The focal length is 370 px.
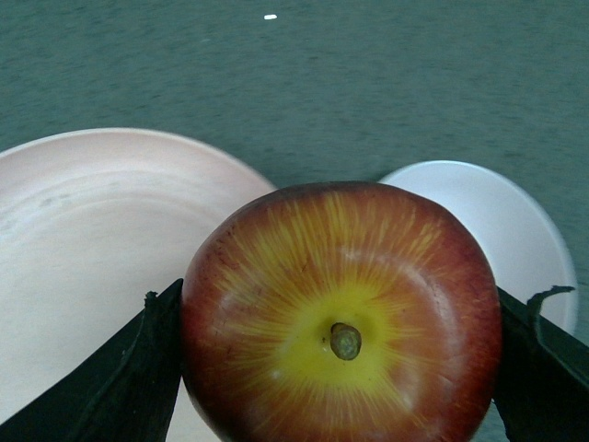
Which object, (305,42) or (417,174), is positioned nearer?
(417,174)

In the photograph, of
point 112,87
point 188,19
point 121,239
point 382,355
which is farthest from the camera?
point 188,19

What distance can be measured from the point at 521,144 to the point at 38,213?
0.313 meters

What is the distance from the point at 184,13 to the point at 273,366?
26.9 cm

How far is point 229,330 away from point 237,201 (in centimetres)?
13.3

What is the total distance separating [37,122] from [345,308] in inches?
9.14

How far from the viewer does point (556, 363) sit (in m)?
0.069

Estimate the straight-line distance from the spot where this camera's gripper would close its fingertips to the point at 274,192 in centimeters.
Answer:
3.4

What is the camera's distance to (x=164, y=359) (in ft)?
0.250

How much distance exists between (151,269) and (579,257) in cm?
27.0

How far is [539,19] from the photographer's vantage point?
0.311 metres

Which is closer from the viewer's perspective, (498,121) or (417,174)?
(417,174)

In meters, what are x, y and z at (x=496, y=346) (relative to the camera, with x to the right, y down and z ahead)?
(0.042, 0.025, 0.076)

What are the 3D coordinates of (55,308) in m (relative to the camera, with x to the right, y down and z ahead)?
(-0.119, 0.041, 0.182)

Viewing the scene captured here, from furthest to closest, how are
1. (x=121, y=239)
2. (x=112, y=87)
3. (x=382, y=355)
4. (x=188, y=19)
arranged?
(x=188, y=19)
(x=112, y=87)
(x=121, y=239)
(x=382, y=355)

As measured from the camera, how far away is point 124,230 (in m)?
0.198

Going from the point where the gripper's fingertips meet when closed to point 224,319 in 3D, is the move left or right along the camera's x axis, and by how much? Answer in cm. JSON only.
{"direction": "left", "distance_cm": 2.4}

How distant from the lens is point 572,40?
1.012 feet

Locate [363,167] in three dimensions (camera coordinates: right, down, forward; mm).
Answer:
(45, -39, 240)

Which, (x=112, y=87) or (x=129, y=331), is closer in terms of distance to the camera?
(x=129, y=331)

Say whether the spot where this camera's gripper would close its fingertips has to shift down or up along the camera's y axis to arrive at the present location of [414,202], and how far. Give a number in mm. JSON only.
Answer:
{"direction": "up", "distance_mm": 24}

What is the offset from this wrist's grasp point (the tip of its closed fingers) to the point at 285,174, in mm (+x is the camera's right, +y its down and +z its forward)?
(-15, -51, 128)

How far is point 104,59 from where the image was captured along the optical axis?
0.776 feet

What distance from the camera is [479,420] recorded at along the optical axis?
0.075 meters

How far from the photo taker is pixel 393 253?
0.072 meters

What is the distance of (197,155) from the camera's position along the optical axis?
19.5 cm
